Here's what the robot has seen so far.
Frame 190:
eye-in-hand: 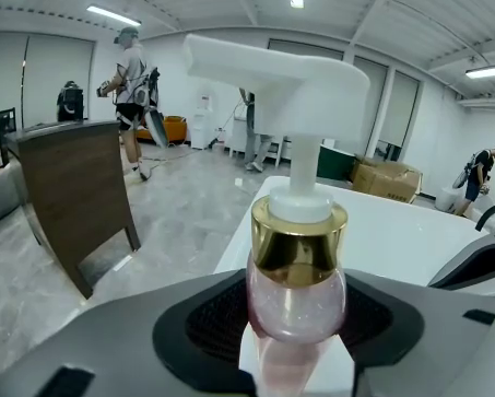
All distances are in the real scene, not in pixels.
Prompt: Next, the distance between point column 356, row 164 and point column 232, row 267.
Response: ~3.1 m.

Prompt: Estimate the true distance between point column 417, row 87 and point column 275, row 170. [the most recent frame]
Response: ~3.6 m.

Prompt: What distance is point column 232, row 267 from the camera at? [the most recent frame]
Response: ~0.3 m.

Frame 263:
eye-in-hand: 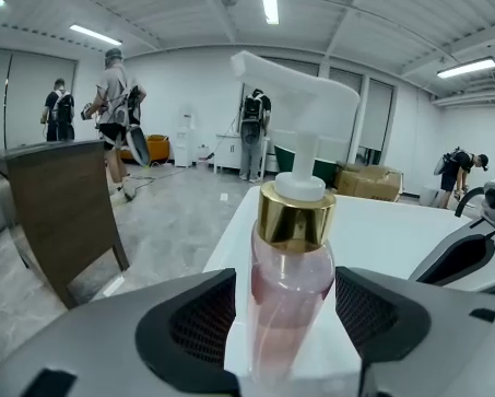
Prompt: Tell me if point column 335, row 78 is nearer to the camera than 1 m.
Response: No.

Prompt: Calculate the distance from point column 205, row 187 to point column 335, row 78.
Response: ~3.3 m.

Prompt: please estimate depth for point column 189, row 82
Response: ~3.1 m.

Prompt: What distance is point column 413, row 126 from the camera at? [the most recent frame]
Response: ~2.3 m.

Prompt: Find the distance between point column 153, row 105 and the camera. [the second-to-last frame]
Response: ~1.5 m.

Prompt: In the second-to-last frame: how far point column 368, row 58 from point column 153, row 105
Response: ~3.7 m.

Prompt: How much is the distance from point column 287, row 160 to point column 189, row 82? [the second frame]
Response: ~2.7 m.

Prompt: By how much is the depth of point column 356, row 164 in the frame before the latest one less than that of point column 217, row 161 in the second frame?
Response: 0.7 m.

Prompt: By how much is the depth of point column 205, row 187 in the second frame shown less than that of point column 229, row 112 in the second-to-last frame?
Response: 0.8 m.

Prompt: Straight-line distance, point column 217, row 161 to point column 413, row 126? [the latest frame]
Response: ~4.4 m.

